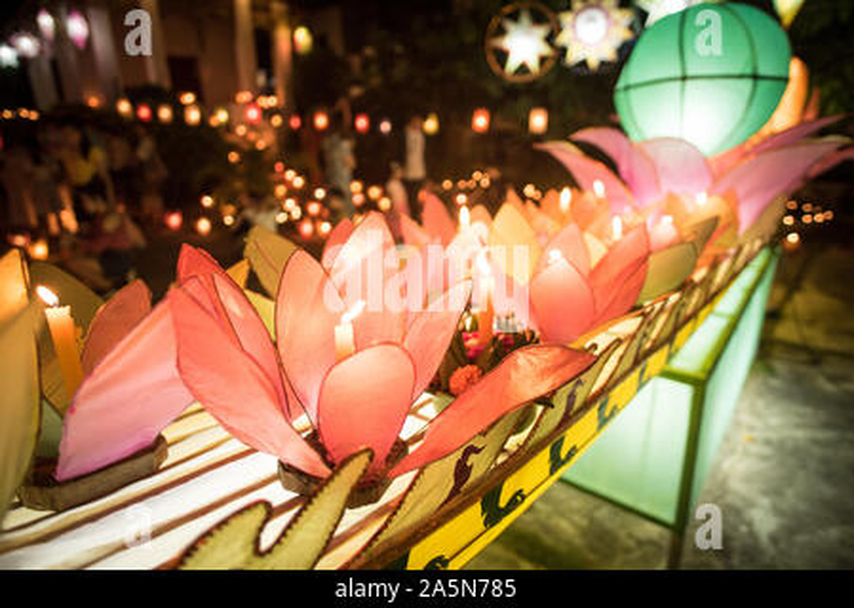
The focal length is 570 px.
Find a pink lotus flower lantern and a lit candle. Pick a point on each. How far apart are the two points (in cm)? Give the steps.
Pink lotus flower lantern: at (341, 358), depth ≈ 41.5 cm
Lit candle: at (63, 339), depth ≈ 45.4 cm
Difference in the image plane ≈ 22.5 cm
Depth difference = 45.4 - 41.5 = 3.9 cm
Straight-line distance = √(difference in the image plane² + depth difference²) = √(22.5² + 3.9²) = 22.8 cm
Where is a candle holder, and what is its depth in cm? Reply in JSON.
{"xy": [88, 483], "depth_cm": 43.6}
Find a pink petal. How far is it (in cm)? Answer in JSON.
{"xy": [497, 399], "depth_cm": 44.0}
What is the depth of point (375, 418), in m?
0.41
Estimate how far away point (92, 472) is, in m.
0.44
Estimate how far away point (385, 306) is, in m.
0.50
